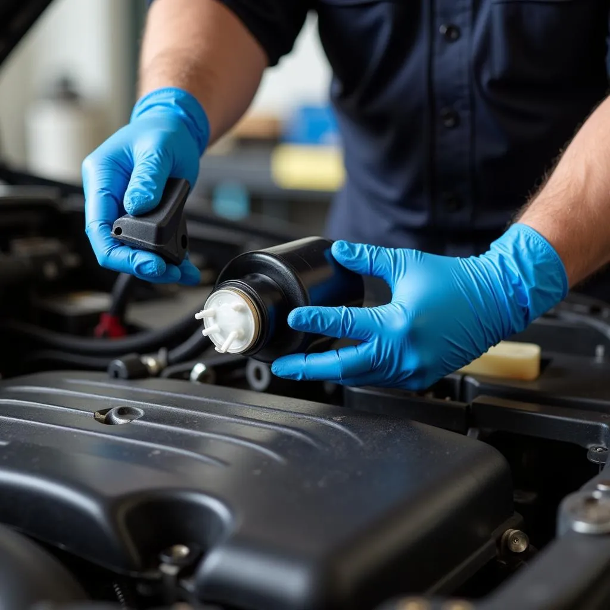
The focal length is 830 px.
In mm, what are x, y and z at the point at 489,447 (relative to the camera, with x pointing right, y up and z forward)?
(143, -111, 645)

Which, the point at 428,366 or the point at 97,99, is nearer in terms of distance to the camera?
the point at 428,366

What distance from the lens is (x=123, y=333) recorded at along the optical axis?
3.46ft

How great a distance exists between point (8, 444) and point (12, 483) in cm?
6

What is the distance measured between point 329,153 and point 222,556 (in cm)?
306

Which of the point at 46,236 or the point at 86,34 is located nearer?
the point at 46,236

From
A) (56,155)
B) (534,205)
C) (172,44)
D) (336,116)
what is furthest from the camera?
(56,155)

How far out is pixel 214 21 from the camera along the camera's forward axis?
122cm

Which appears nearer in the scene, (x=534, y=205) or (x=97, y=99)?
(x=534, y=205)

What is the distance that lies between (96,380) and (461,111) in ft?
2.38

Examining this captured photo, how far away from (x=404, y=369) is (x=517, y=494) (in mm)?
148

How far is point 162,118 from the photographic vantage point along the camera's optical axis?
3.37 feet

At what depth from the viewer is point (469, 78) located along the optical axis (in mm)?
1237

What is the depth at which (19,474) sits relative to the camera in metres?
0.59

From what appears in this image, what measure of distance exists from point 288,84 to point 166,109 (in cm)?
323

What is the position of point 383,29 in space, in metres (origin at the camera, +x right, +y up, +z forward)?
(0.12, 0.42, 1.26)

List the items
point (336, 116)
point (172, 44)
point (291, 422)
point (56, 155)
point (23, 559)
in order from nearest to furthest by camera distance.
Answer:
point (23, 559) → point (291, 422) → point (172, 44) → point (336, 116) → point (56, 155)

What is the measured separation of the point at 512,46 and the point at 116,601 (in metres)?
0.94

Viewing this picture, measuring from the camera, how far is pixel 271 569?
0.48 metres

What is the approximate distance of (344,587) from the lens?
476 millimetres

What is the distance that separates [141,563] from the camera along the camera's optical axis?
542 millimetres

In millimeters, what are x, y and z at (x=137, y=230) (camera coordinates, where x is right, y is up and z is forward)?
(-163, 73, 813)

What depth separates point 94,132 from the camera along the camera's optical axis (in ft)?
12.8
